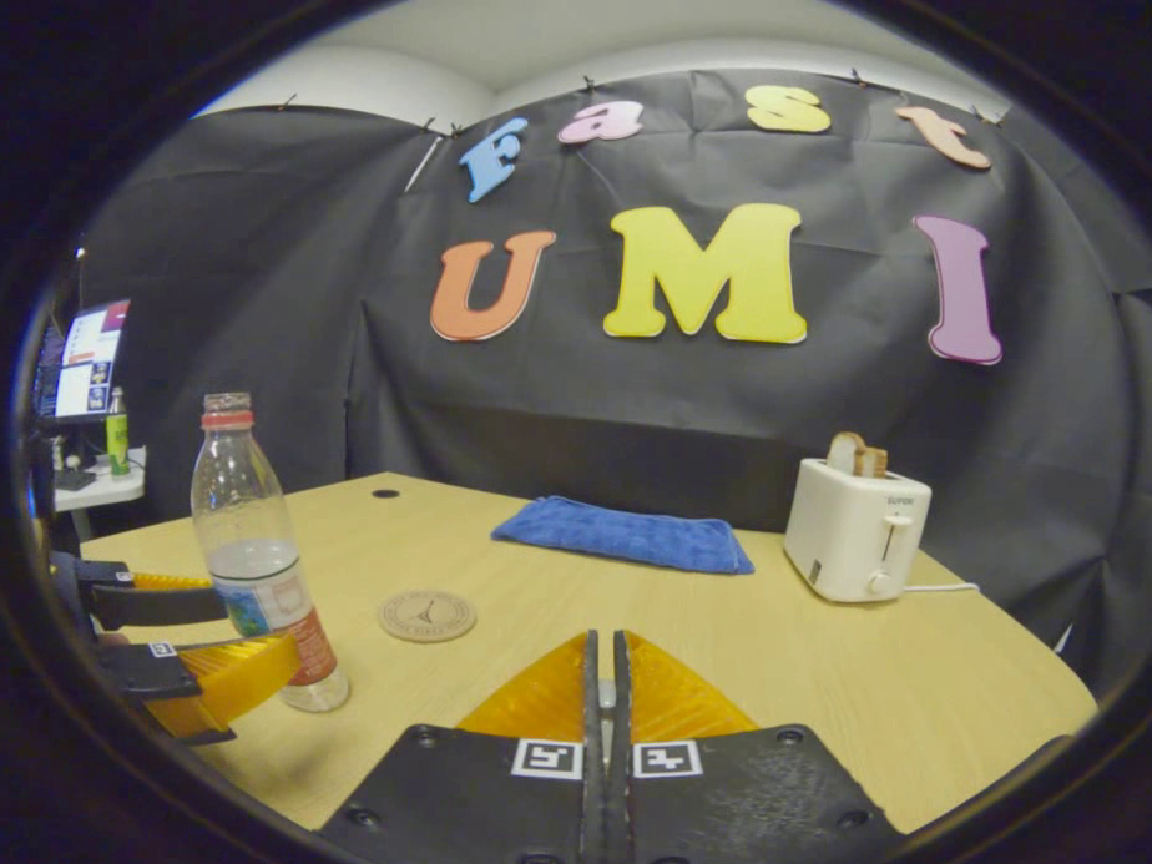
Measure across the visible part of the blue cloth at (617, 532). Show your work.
Real size ≈ 34.8 cm
Edge pixels: (511, 517), (742, 550)
Size in pixels = √((742 - 511)² + (550 - 517)²) = 233 px
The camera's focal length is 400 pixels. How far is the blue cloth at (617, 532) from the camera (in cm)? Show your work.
Distance = focal length × real size / size in pixels = 400 × 34.8 / 233 = 59.7 cm
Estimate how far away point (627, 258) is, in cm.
66.9
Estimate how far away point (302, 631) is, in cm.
15.4
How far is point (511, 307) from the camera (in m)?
0.76
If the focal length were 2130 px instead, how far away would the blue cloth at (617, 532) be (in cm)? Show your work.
Distance = focal length × real size / size in pixels = 2130 × 34.8 / 233 = 318.1 cm
